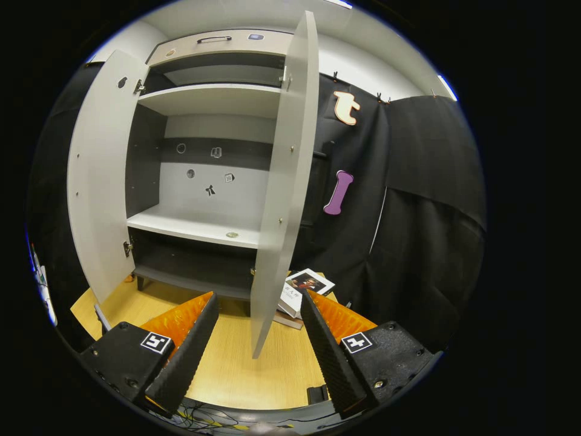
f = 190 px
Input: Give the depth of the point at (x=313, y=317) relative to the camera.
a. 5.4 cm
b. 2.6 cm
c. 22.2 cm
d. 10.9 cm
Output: d. 10.9 cm
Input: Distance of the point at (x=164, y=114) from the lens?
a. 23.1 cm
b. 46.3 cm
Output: b. 46.3 cm
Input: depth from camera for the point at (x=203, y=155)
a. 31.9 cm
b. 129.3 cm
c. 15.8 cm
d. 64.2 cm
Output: d. 64.2 cm
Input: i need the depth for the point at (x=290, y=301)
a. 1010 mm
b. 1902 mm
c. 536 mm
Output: c. 536 mm
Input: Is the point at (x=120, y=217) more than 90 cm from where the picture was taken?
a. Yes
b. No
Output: b. No
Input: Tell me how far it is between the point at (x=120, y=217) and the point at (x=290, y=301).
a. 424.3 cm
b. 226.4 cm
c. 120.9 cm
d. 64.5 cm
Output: d. 64.5 cm
